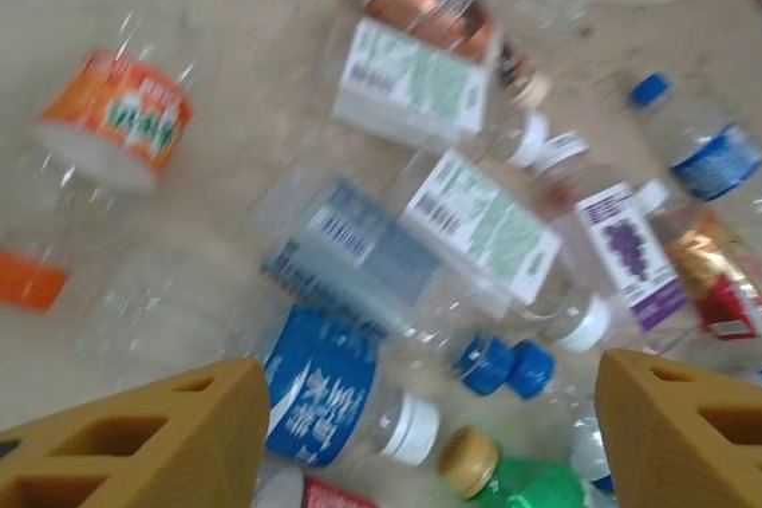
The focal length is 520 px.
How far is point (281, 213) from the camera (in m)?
0.258
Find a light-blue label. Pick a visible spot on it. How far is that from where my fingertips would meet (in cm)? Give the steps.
Where the fingertips would meet: pixel (427, 376), depth ≈ 9.4 cm
Light-blue label: pixel (730, 158), depth ≈ 41.8 cm
Forward = object depth - fingertip depth = 41.8 - 9.4 = 32.4 cm
Right of the fingertips ≈ 24.7 cm
Down from the fingertips ≈ -5.6 cm
Straight-line distance = sqrt(forward^2 + right^2 + down^2) = sqrt(32.4^2 + 24.7^2 + (-5.6)^2) = 41.1 cm
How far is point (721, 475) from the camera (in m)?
0.056
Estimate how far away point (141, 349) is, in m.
0.253
